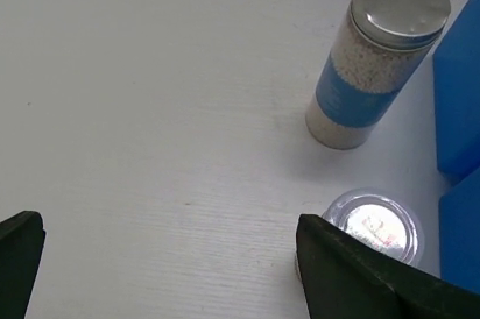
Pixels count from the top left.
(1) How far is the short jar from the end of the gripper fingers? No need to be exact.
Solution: Approximately 18 centimeters
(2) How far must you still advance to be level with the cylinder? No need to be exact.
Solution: Approximately 16 centimeters
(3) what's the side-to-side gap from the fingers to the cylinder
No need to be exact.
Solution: Right: 13 centimeters
